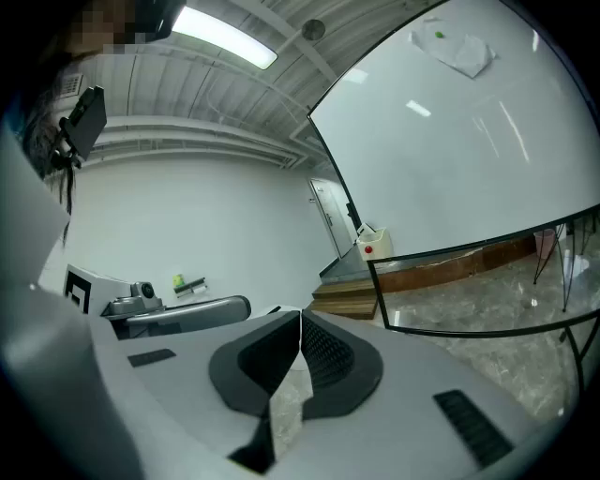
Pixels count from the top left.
(1) Which has the larger distance to the camera, the point at (x=194, y=293) or the point at (x=315, y=268)?
Solution: the point at (x=315, y=268)
(2) I want the one farther from the camera, the point at (x=332, y=185) or the point at (x=307, y=257).
Solution: the point at (x=332, y=185)
(3) Tell which is farther away: the point at (x=212, y=141) or the point at (x=285, y=230).
Solution: the point at (x=285, y=230)
